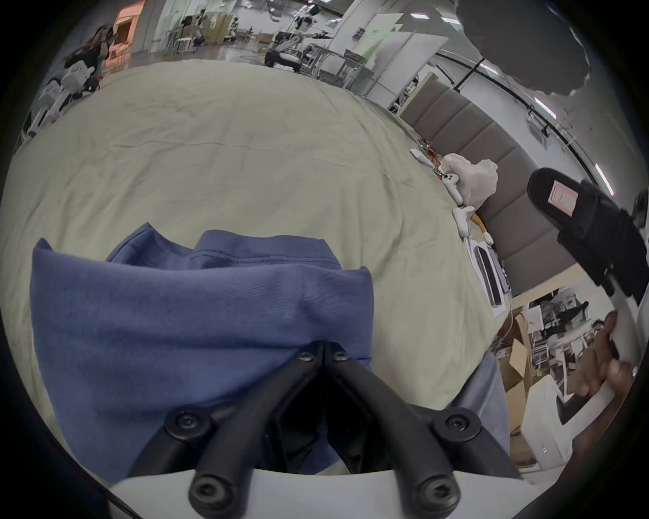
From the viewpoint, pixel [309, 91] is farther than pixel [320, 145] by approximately 17.5 centimetres.
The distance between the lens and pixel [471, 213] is 41.8 centimetres.
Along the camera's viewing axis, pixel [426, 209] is 34.9 centimetres out.
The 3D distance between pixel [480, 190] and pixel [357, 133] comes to 46.0 centimetres.
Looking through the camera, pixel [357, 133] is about 39.1 centimetres away.
